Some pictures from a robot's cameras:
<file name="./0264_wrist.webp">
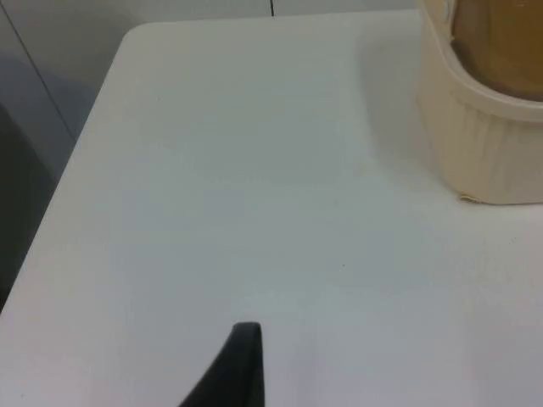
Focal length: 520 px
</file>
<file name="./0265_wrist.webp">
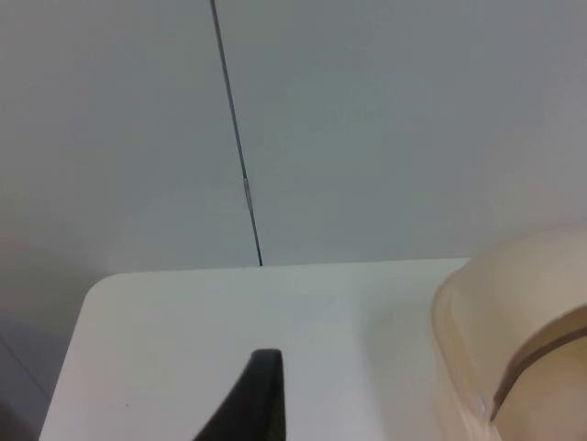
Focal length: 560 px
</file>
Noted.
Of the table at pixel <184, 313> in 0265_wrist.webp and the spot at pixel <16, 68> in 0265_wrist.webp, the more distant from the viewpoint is the table at pixel <184, 313> in 0265_wrist.webp.
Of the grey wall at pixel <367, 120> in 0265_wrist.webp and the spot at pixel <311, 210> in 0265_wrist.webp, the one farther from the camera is the spot at pixel <311, 210> in 0265_wrist.webp.
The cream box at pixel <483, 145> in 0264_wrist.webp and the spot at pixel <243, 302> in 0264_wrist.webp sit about 23.9 centimeters from each other.
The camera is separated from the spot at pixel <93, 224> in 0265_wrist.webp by 64.5 centimeters.
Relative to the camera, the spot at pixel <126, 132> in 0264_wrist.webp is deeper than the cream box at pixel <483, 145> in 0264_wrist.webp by 17.2 centimeters.
